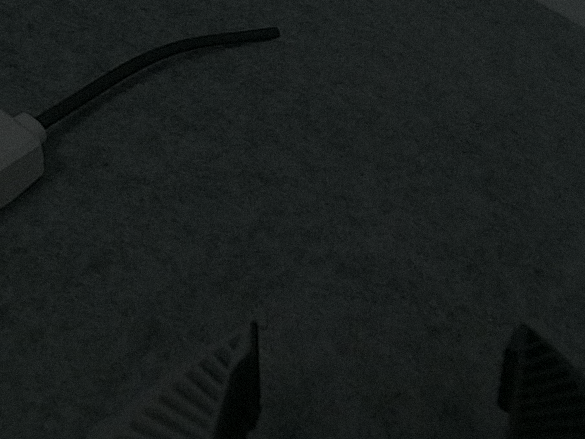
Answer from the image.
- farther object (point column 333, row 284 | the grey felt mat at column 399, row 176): the grey felt mat at column 399, row 176
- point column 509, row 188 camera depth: 263 mm
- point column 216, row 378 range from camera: 106 mm
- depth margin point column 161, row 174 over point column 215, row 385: 110 mm
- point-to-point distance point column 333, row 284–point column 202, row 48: 122 mm
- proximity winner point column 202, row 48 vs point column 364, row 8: point column 202, row 48
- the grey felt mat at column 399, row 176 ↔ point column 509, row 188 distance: 56 mm
